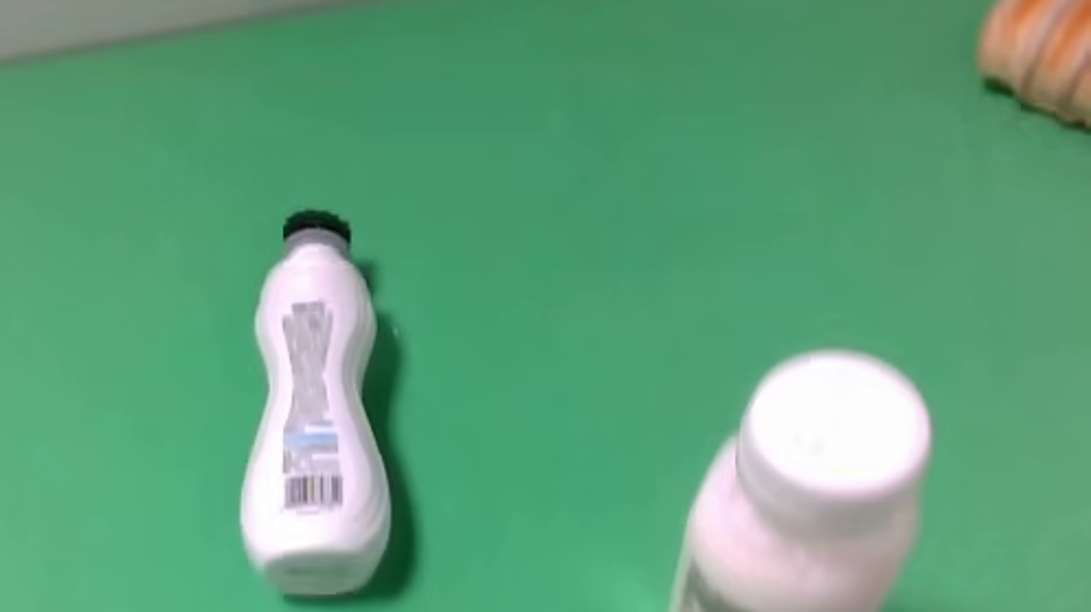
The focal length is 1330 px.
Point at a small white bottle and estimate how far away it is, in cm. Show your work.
Location: (806, 512)
Opposite edges: (697, 503), (884, 596)
Size in pixels = √((884 − 697)² + (596 − 503)²) = 209 px
Actual size ≈ 4.3 cm
Distance from the camera = focal length × actual size / size in pixels = 1330 × 4.3 / 209 = 27.4 cm
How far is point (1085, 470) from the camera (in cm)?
41.7
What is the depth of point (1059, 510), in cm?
41.0
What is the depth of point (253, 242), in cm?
52.2
